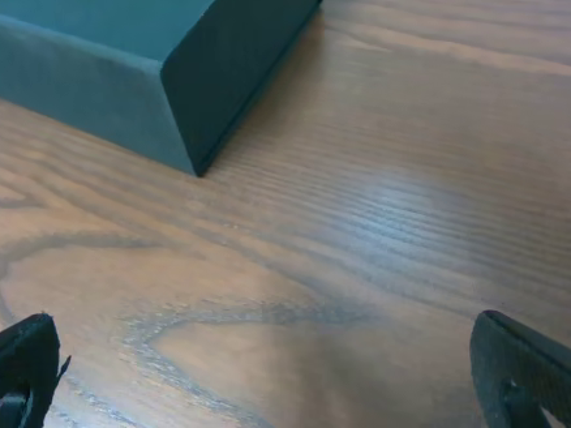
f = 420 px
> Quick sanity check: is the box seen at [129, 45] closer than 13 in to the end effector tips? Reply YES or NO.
YES.
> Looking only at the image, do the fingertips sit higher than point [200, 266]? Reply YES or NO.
NO.
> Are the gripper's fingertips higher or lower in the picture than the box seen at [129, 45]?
Lower.
